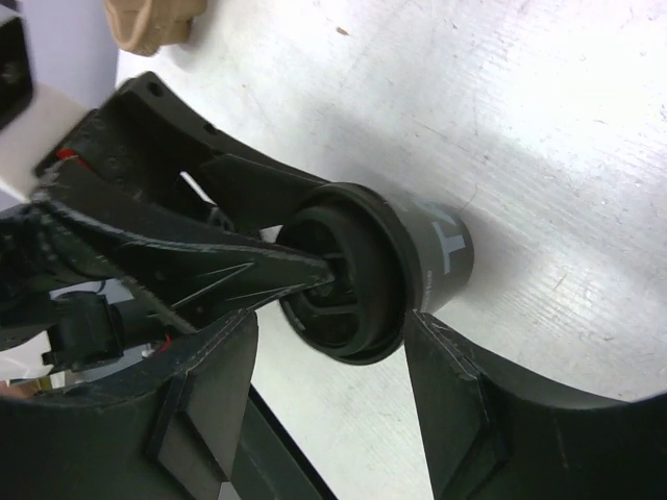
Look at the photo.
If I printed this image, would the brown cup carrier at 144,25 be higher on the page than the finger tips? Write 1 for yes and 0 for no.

1

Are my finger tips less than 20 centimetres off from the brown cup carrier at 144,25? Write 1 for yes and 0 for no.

0

